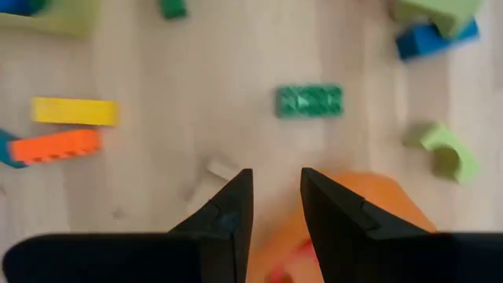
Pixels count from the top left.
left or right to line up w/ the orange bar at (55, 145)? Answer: Left, I think.
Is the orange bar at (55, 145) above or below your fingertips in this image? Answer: In the image, the orange bar at (55, 145) is above the fingertips.
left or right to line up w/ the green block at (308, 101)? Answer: Right, I think.
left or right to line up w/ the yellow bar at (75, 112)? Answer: Left, I think.
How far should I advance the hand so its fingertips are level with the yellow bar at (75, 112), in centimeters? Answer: Looks like 14.8 cm.
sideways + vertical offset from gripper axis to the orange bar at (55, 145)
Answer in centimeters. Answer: The gripper should go 19.5 cm to the left and 3.2 cm down.
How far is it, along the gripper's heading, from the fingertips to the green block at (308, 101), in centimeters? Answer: The green block at (308, 101): 15.6 cm.
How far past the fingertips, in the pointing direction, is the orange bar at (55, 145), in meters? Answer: I'd say 0.125 m.
